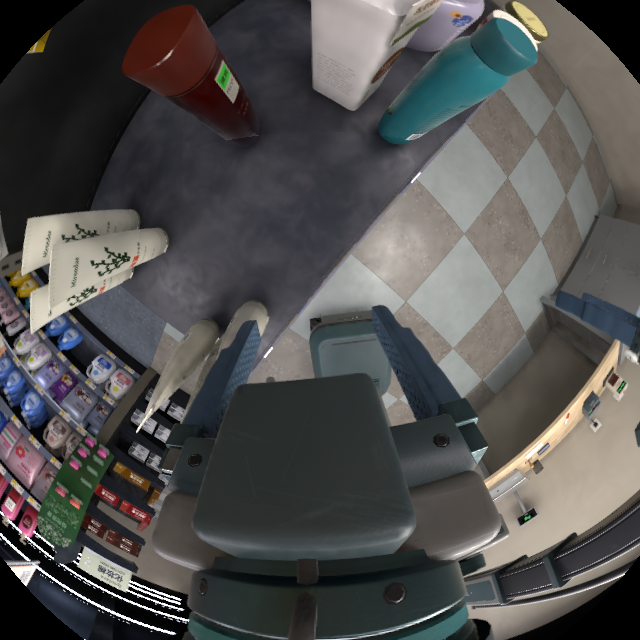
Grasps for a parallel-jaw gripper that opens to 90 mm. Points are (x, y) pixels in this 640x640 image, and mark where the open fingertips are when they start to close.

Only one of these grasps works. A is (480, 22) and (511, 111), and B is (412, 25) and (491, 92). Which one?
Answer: A

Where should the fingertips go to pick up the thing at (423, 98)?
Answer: [[446, 27], [514, 97]]

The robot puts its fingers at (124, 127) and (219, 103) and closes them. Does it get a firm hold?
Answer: No

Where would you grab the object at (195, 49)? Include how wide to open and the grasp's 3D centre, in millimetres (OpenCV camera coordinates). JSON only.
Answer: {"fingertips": [[135, 82], [231, 57]], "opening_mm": 68, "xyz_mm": [-82, -146, 64]}

